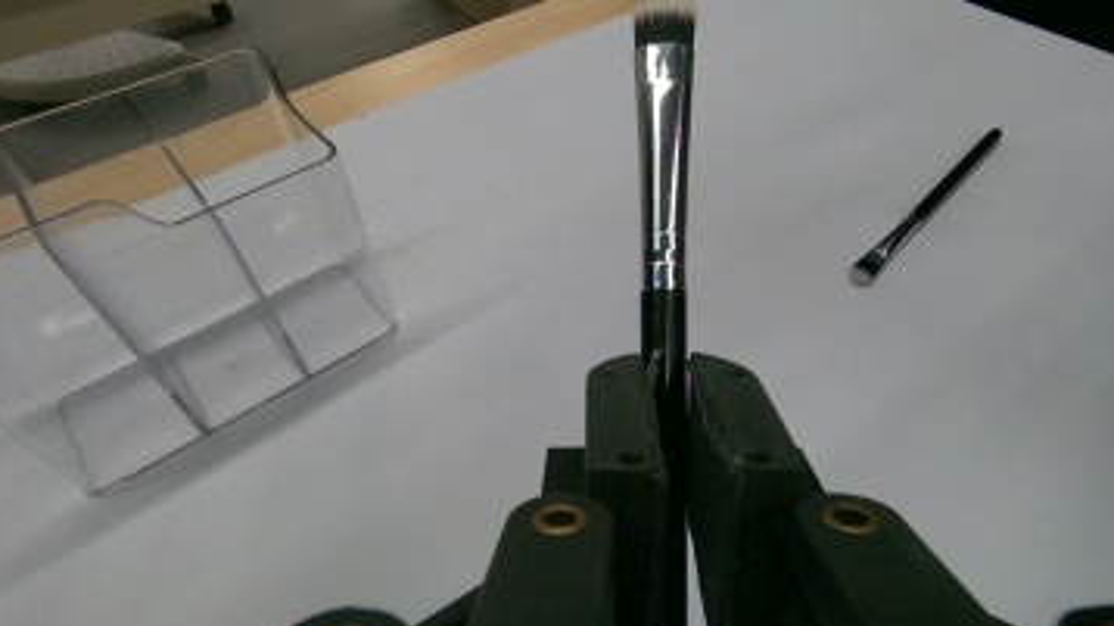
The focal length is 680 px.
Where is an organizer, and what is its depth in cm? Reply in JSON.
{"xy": [160, 281], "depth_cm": 20.7}
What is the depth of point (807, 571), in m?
0.067
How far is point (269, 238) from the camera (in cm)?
22.1
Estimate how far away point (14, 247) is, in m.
0.176
